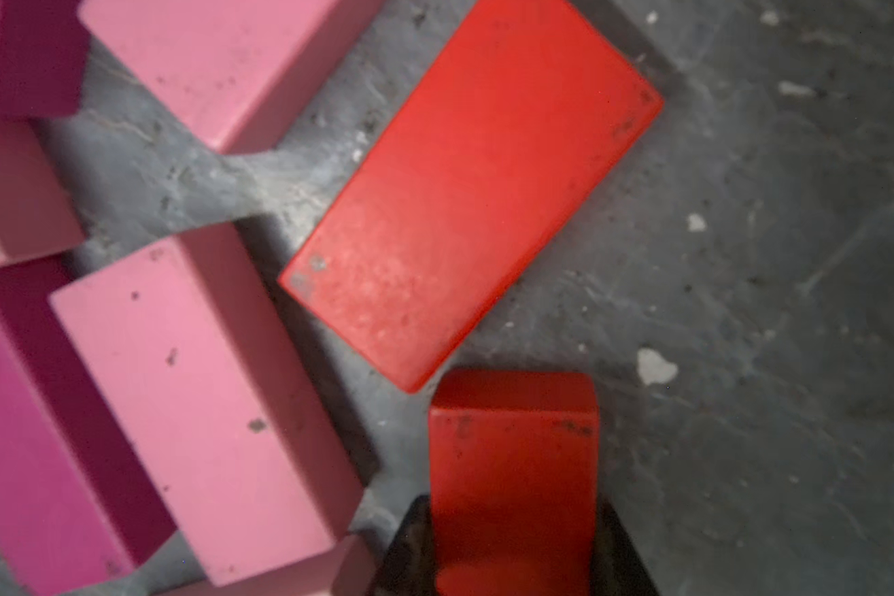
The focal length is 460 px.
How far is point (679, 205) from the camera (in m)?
0.09
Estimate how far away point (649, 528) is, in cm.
10.0
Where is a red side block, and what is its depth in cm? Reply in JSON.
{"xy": [514, 424], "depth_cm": 8.1}
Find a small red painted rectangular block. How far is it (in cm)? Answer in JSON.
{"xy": [528, 109], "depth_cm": 7.0}
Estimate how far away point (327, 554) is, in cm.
10.0
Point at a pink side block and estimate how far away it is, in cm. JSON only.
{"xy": [170, 322], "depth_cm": 8.2}
